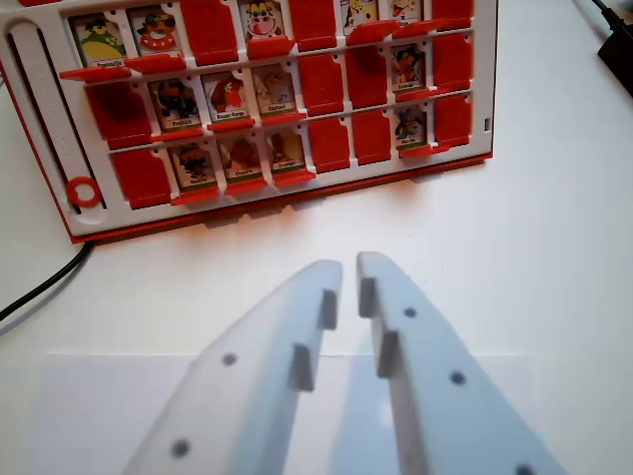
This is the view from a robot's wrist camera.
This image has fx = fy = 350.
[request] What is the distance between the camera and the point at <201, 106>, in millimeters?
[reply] 219mm
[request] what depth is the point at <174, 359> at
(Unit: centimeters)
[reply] 21.0cm
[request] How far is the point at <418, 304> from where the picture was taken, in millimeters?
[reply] 84mm
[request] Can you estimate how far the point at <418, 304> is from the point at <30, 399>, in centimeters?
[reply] 23.2cm
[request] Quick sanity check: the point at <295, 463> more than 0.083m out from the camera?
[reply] yes
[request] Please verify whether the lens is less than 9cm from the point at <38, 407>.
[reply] no
